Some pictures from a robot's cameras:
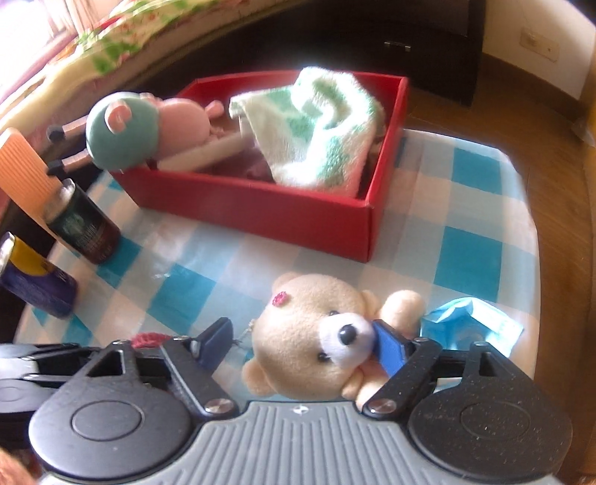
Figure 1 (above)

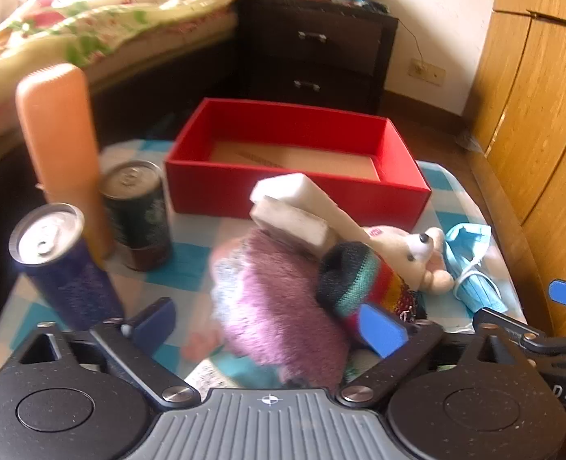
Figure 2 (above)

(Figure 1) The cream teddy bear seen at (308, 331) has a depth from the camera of 14.1 cm.
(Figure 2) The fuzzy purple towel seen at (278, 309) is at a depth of 14.9 cm.
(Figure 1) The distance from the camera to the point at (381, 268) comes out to 20.4 cm.
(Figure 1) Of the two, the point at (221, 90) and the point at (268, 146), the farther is the point at (221, 90).
